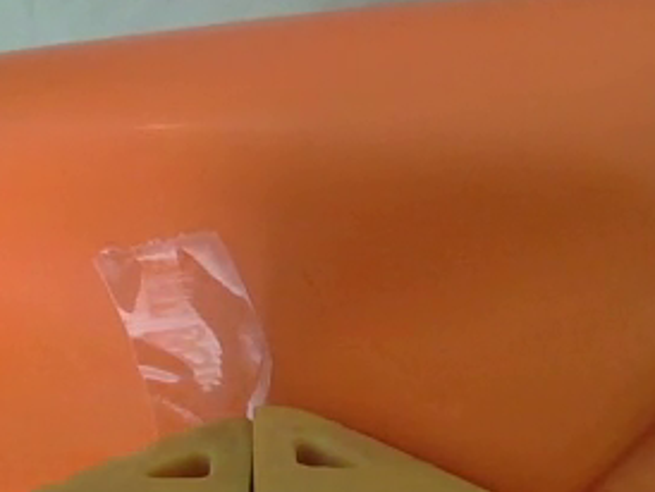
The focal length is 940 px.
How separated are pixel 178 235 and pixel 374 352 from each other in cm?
2.5

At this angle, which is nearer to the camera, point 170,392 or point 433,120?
point 433,120

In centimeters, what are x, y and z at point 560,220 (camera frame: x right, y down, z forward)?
(1.8, -0.2, 7.4)

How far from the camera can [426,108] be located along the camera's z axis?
0.08 metres

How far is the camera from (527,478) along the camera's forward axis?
0.256 ft

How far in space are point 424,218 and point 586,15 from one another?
2.1 cm

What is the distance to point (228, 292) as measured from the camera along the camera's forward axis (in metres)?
0.10

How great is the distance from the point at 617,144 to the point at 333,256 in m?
0.03

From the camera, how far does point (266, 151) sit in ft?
0.29

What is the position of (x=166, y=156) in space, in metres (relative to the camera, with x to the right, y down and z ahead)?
(-0.017, -0.009, 0.096)

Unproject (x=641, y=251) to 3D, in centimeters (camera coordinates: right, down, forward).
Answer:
(2.3, 0.0, 7.1)

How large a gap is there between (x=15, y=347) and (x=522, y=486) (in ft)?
0.20

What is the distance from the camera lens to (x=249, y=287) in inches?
3.66

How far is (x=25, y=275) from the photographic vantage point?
0.11 metres

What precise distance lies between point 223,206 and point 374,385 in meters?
0.02

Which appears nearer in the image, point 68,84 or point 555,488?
point 555,488

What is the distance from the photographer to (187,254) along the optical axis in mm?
98

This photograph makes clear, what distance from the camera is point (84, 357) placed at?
10.7 cm

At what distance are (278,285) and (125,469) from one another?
0.02 metres

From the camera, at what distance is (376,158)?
8.2 centimetres
